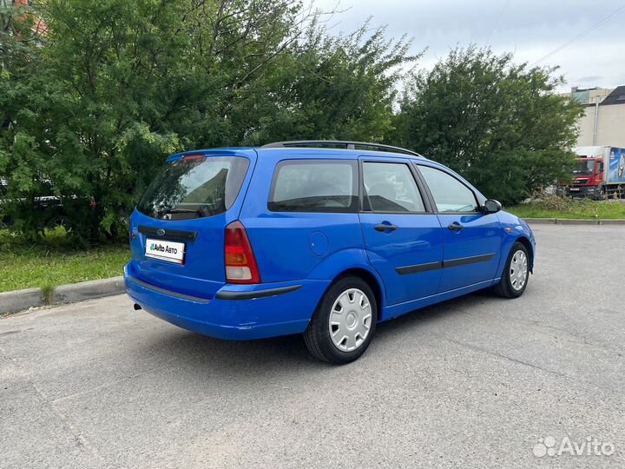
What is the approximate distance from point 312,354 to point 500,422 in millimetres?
1407

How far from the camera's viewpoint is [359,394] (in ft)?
10.2

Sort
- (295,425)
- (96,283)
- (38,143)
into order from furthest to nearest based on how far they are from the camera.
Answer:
(38,143)
(96,283)
(295,425)

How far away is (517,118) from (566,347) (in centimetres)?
1498

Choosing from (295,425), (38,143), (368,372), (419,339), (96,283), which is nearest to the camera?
(295,425)

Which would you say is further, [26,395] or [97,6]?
[97,6]

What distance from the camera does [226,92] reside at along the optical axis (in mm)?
9031

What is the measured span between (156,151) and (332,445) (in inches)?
223

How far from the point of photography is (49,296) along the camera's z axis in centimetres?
538

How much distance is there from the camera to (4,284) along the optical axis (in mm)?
5535

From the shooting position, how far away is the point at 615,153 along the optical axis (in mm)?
25562

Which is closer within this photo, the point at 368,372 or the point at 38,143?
the point at 368,372

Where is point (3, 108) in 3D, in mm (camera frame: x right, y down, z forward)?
(-4317, -1767, 6484)

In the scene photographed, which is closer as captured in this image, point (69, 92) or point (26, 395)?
point (26, 395)

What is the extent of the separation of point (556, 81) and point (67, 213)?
56.9 ft

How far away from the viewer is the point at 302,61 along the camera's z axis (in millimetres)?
9789

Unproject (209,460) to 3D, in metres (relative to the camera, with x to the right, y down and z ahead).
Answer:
(-0.54, 1.18, 2.41)

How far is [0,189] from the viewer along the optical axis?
6.99 metres

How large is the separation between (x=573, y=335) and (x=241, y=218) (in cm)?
319

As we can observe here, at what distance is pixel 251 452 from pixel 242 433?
0.20m

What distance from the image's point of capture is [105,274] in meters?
6.20

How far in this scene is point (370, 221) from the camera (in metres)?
3.73

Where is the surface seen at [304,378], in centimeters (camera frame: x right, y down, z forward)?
(-6, 105, 338)
